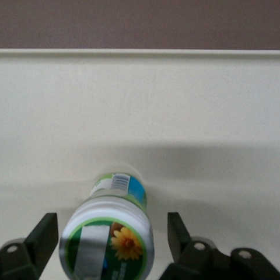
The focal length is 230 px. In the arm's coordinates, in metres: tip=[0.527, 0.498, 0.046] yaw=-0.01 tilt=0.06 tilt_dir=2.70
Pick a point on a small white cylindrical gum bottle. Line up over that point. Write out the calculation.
Small white cylindrical gum bottle: at (108, 234)
Spot straight below the gripper: (113, 217)
Gap right in the picture ~ 0.002 m
Gap up in the picture ~ 0.005 m (as if seen from straight overhead; perspective puts the point's pixel below the landing spot)
Picture right, in the arm's axes = (cos(yaw), sin(yaw)) = (cos(-0.01), sin(-0.01)) = (1.000, -0.010)
Picture up, in the arm's axes = (-sin(yaw), cos(yaw)) = (0.010, 1.000)
Move = gap right * picture right + gap up * picture up = 0.002 * (1.000, -0.010) + 0.005 * (0.010, 1.000) = (0.002, 0.005) m
New position = tip + move = (0.527, 0.498) + (0.002, 0.005) = (0.529, 0.503) m
Length of the move = sqrt(0.002**2 + 0.005**2) = 0.005 m
Lined up already (within 0.02 m)? 0.005 < 0.02, so yes
